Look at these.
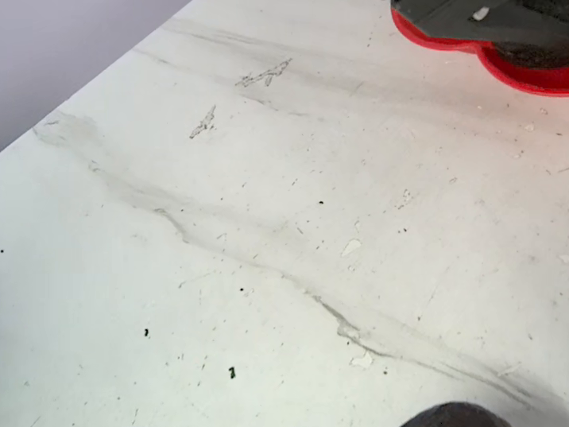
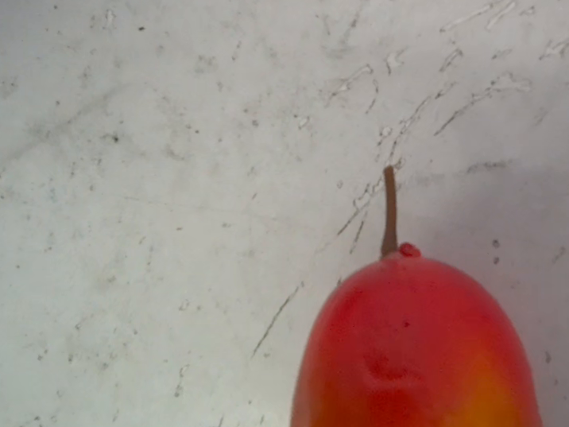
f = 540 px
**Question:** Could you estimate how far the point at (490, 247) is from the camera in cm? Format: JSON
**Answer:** {"value_cm": 12.5}

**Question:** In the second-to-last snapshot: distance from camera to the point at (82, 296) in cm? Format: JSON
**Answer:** {"value_cm": 38.6}

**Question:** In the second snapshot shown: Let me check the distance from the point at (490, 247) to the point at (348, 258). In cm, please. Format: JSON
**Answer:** {"value_cm": 3.7}

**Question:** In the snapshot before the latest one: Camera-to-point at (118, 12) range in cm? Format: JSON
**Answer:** {"value_cm": 57.7}

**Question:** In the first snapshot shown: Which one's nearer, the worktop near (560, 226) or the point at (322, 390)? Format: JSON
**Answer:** {"value": "worktop near (560, 226)"}

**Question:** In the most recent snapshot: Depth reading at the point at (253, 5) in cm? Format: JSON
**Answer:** {"value_cm": 15.8}

